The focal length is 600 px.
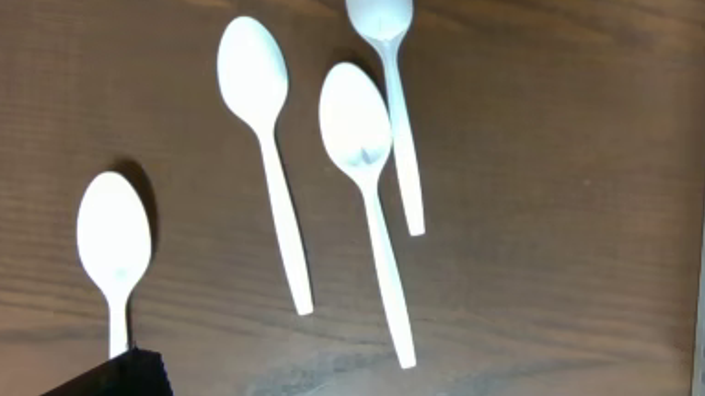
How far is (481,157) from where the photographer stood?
1.089 feet

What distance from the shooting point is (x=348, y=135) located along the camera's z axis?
0.331 m

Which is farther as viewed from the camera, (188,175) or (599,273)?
(188,175)

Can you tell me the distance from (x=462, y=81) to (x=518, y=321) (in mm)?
138

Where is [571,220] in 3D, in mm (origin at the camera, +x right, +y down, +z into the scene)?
(124, 13, 326)

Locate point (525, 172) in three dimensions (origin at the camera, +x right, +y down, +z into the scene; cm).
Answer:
(9.8, -1.4, 33.0)

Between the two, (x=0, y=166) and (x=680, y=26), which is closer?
(x=680, y=26)

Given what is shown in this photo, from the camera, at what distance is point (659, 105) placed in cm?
32.4

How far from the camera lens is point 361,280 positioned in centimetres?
33.5

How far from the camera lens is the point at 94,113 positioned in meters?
0.350

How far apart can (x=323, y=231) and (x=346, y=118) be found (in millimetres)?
63

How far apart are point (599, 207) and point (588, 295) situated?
1.98 inches

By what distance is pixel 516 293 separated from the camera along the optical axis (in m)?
0.327

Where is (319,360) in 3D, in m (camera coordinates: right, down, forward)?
(-0.017, 0.088, 0.335)

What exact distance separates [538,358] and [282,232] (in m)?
0.158

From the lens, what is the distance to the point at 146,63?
1.146 feet

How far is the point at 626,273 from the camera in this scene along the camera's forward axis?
32.2 cm

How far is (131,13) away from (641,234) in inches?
12.37

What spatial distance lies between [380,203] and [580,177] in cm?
11.5

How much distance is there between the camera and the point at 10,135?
13.92 inches

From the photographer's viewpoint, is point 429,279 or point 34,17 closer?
point 429,279
